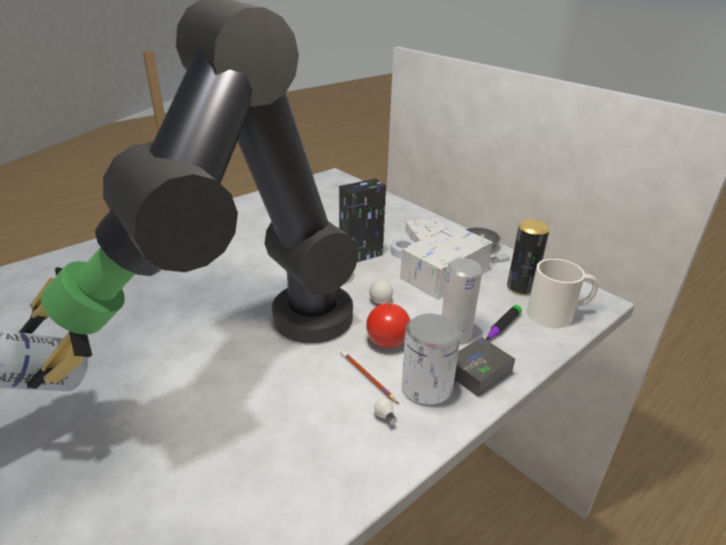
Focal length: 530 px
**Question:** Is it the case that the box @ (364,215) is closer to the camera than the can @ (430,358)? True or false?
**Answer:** False.

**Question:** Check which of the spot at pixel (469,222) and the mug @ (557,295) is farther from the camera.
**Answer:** The spot at pixel (469,222).

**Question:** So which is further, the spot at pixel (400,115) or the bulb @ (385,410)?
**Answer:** The spot at pixel (400,115).

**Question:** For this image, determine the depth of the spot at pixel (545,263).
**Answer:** 91.1 cm.

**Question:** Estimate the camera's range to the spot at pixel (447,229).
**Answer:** 105.2 cm.

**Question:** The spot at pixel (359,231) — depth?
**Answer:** 102.8 cm.

